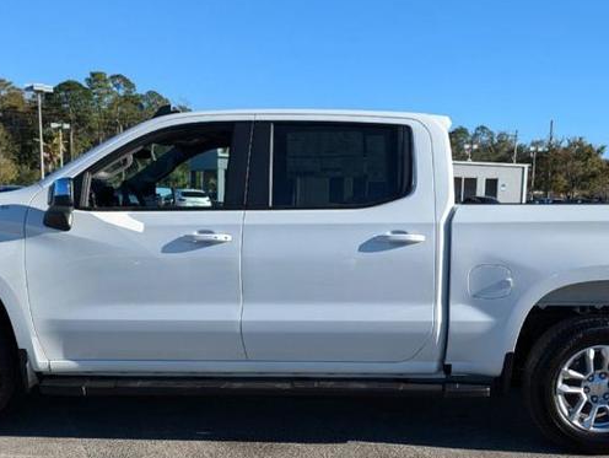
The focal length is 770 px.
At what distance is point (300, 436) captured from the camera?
189 inches

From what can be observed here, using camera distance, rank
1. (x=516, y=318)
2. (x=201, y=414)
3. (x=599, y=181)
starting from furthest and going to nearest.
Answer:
1. (x=599, y=181)
2. (x=201, y=414)
3. (x=516, y=318)

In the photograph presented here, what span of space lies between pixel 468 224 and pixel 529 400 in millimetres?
1143

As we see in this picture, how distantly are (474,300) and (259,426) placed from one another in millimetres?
1661

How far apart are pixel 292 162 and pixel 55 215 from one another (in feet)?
4.66

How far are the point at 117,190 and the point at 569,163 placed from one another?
67.1 m

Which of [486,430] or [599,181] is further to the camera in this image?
[599,181]

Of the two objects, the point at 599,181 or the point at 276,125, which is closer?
the point at 276,125

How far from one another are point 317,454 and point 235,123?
6.86 feet

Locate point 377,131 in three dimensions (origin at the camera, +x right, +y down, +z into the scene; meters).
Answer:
(0.45, -0.59, 4.78)

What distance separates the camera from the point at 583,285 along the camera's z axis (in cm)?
457

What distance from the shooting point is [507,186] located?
84.7ft

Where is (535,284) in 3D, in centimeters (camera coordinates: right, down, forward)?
(135, 32, 442)

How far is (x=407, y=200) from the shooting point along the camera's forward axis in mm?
4570

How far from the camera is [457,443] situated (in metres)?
4.71

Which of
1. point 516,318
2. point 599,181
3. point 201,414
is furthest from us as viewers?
point 599,181

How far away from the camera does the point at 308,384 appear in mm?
4534

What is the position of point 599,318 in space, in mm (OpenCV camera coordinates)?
(1783, 539, 4530)

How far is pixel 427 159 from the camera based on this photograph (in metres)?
4.68

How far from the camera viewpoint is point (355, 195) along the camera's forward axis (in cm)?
464

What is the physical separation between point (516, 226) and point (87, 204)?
2558 mm

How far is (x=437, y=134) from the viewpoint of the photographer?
15.7 ft

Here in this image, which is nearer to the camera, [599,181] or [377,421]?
[377,421]
